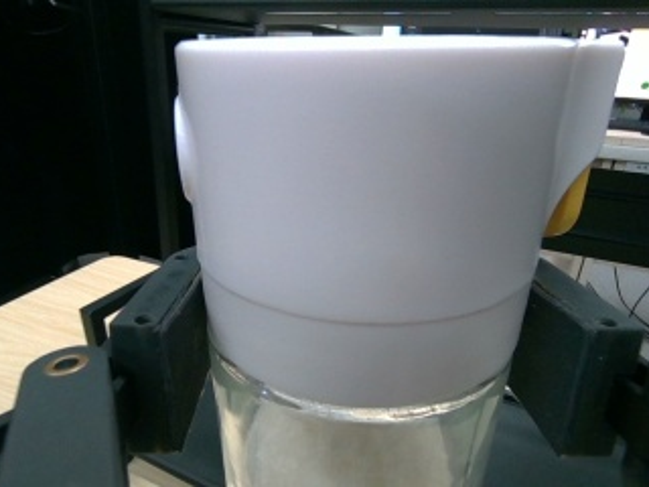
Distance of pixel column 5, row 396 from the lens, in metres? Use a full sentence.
The camera sees pixel column 5, row 396 at a depth of 0.386 metres.
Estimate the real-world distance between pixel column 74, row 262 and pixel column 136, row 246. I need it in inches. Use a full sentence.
From pixel column 74, row 262 to pixel column 136, row 246 it is 8.6 inches.
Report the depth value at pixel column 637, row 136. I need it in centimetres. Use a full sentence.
Pixel column 637, row 136 is at a depth of 145.1 centimetres.
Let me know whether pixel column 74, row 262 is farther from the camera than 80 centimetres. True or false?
True
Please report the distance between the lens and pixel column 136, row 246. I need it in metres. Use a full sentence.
Along the camera's viewing axis, pixel column 136, row 246 is 1.621 metres out.
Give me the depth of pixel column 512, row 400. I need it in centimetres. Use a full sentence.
Measured from the camera, pixel column 512, row 400 is 40.2 centimetres away.
